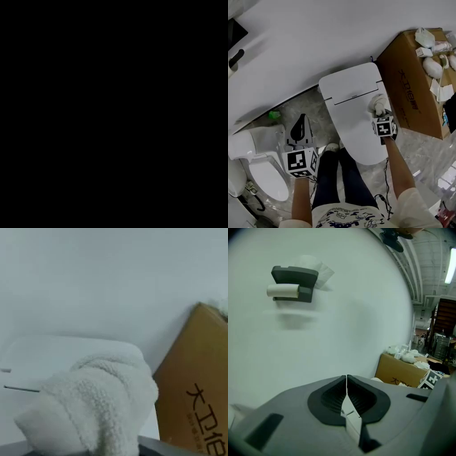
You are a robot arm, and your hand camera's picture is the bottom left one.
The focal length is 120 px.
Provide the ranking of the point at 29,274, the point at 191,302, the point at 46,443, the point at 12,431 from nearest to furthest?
the point at 46,443
the point at 12,431
the point at 29,274
the point at 191,302

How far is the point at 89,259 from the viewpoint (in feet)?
1.089

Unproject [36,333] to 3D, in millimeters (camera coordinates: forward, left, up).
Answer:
(437, 294, 43)

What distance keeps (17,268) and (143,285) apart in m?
0.387

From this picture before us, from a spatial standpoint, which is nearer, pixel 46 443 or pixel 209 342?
pixel 46 443

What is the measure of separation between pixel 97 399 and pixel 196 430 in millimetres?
469

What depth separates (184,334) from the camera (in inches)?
19.55

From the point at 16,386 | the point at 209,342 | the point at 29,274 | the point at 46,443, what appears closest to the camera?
the point at 46,443

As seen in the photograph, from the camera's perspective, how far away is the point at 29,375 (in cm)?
23.7

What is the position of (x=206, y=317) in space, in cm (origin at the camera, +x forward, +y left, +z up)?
(39.5, -31.3, 9.2)

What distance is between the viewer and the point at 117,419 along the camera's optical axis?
61mm

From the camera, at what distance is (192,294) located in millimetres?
431

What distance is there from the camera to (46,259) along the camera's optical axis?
1.010 feet

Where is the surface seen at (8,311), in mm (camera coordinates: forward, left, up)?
(362, 365, 129)

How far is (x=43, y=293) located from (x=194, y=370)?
567mm

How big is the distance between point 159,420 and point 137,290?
56.6cm

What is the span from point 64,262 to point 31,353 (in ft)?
0.885

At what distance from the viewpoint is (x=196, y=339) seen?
0.428 meters

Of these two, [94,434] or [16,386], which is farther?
[16,386]

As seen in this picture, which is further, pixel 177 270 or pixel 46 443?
pixel 177 270

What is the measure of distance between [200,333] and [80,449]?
1.624ft

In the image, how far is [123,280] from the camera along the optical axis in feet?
1.253

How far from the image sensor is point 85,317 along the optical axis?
1.434 ft
